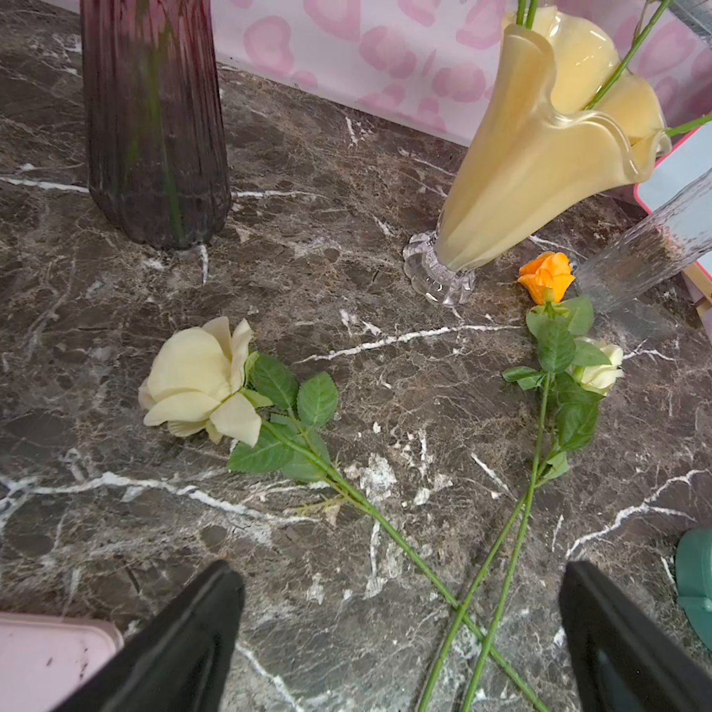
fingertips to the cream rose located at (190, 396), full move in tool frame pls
0.137 metres left, 0.052 metres down, 0.159 metres forward
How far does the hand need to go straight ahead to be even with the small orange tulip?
0.405 metres
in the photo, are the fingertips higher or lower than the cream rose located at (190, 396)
lower
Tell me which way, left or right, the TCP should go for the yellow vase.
right
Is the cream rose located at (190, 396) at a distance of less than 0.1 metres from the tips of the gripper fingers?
nope
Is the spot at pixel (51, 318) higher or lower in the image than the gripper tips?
higher
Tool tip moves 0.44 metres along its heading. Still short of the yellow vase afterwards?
nope
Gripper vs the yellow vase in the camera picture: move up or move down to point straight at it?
up
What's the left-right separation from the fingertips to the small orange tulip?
0.176 metres right
